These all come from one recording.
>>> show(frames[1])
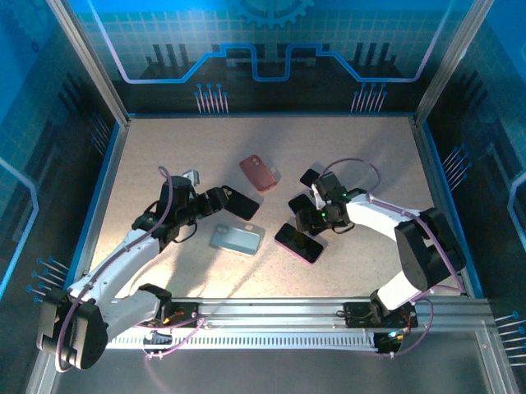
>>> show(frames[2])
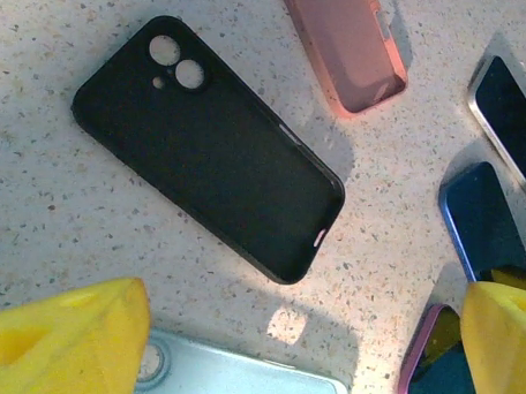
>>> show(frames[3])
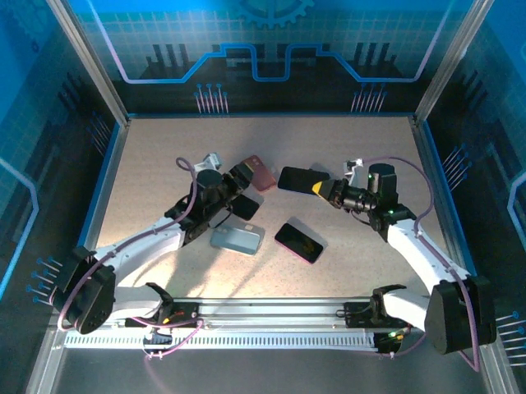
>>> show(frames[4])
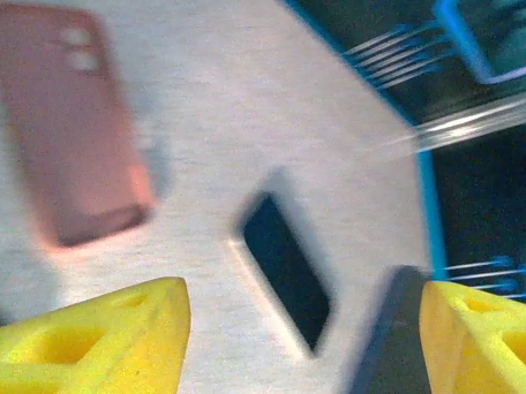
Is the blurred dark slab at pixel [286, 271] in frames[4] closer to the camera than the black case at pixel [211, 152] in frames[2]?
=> no
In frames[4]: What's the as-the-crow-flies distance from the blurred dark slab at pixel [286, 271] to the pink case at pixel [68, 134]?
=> 21.5 cm
